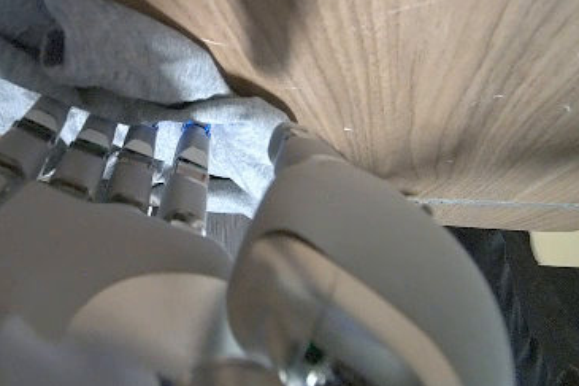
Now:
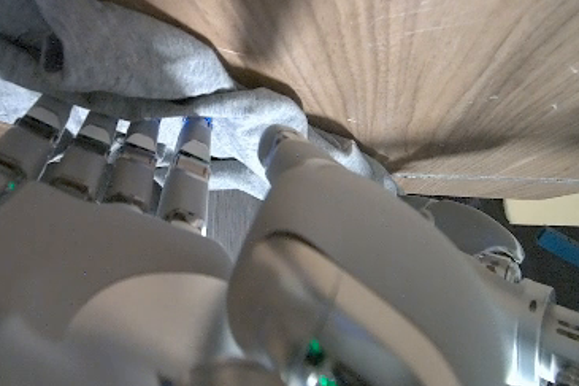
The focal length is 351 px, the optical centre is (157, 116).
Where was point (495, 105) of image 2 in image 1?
[501, 107]
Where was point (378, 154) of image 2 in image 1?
[383, 173]
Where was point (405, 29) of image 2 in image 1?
[388, 6]
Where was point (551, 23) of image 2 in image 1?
out of view
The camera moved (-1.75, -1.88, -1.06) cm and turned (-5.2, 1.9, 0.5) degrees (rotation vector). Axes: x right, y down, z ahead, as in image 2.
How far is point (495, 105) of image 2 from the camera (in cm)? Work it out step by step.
In image 1: (501, 107)
Lens distortion: small
Without the rotation = (501, 107) rotated by (5.2, -1.9, -0.5) degrees = (481, 73)
Disparity in y = 73 - 105 = -32 px
Pixels from centre = 73 - 116 = -43 px
Depth = (focal length · move down - pixels from centre · move ahead) / disparity = (351 · (-1.88) - (-43) · (-1.06)) / (-32) = (-659.88 - 45.58) / (-32) = -705.46 / (-32) = 22.0 cm
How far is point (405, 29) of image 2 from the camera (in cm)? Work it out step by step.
In image 1: (388, 6)
Lens distortion: small, but non-square pixels can throw off triangulation
Estimated depth ≈ 14.2 cm
